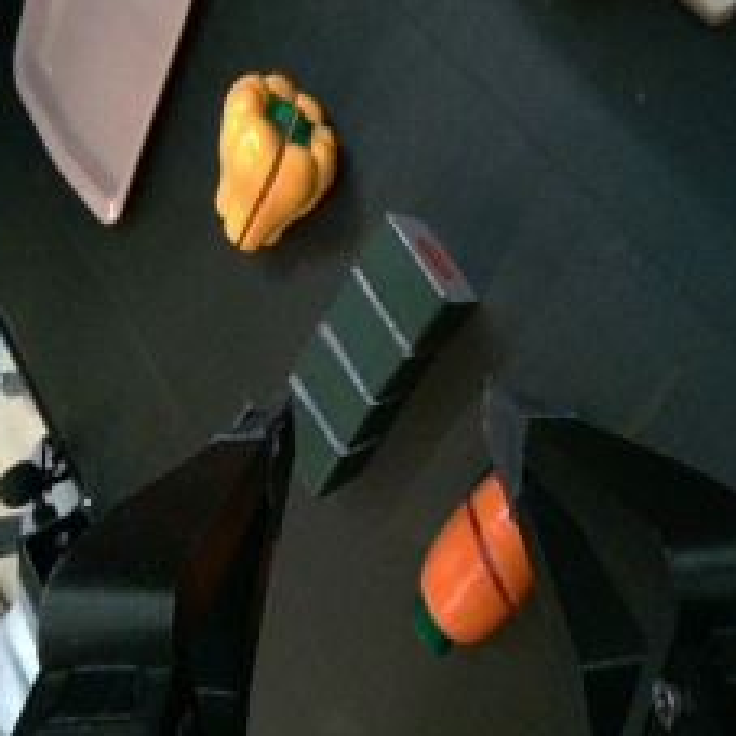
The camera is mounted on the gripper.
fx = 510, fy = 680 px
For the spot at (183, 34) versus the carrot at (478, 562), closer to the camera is the carrot at (478, 562).
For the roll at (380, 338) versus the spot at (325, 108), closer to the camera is the roll at (380, 338).
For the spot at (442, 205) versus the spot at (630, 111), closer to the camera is the spot at (630, 111).
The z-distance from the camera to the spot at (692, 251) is 171 millimetres.
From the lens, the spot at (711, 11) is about 162 millimetres away.
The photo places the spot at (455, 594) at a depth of 196 millimetres.
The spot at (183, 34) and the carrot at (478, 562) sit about 276 millimetres from each other.
